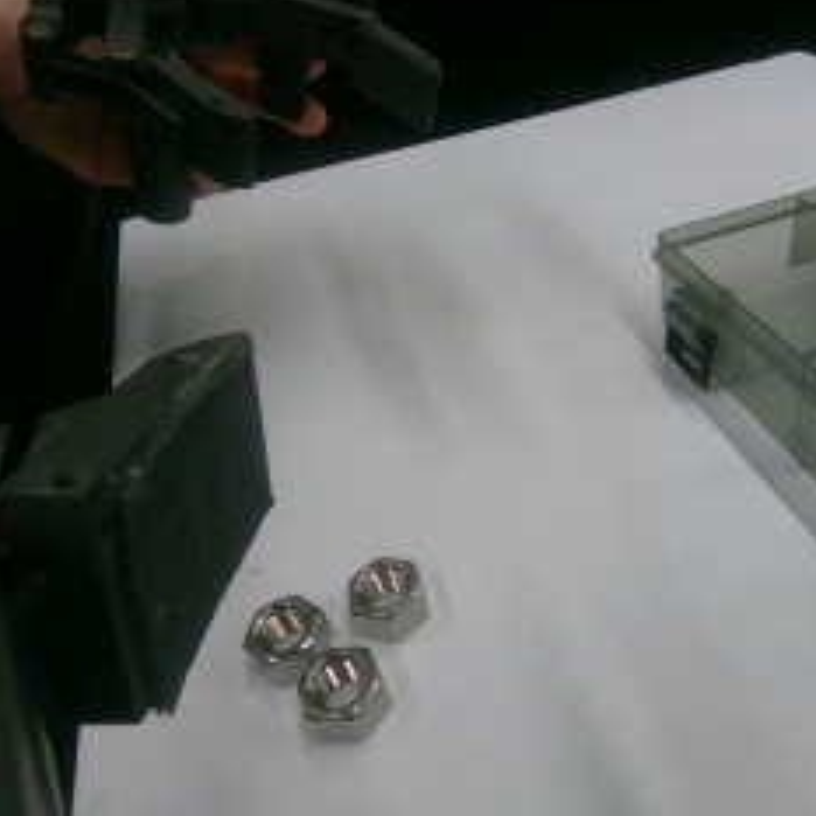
Is the 5cm opening of the gripper wide enough for the hex nut at (341, 688)?
(A) No
(B) Yes
-> (B) Yes
camera frame: the location of the hex nut at (341, 688) relative to the steel nut at (288, 635), as left/right, up/down, forward/back distances?
-> right by 1.8cm, then down by 1.0cm, then back by 1.5cm
